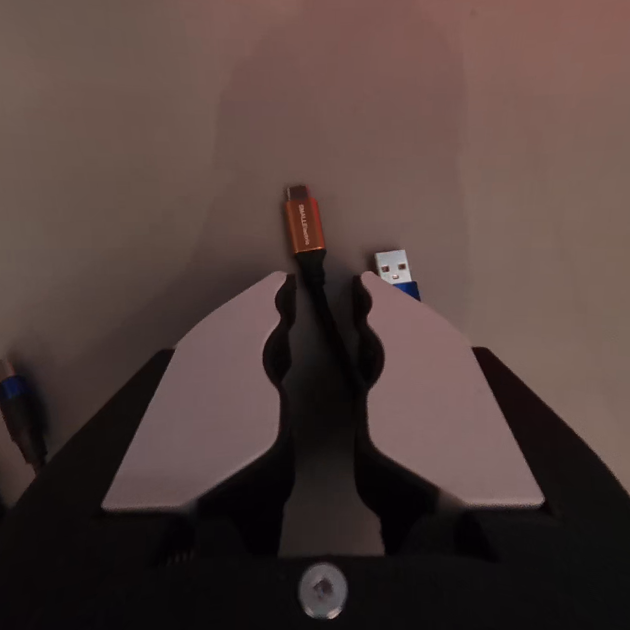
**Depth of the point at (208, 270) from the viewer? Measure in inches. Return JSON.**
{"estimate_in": 5.8}

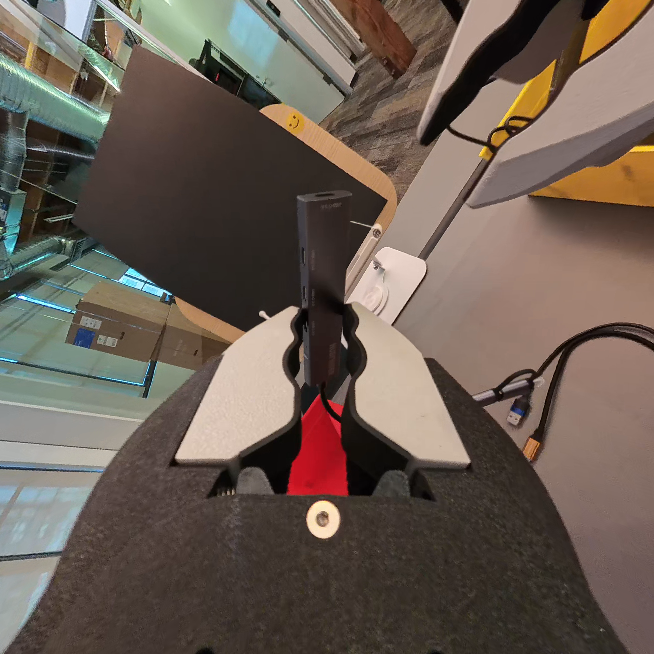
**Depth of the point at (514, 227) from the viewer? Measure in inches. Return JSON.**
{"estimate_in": 15.2}

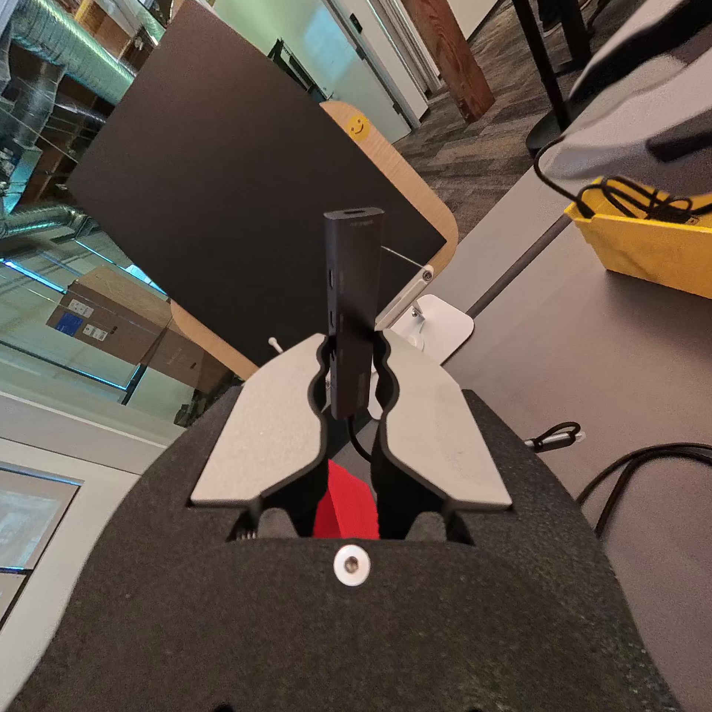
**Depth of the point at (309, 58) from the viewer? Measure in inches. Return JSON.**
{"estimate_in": 142.0}

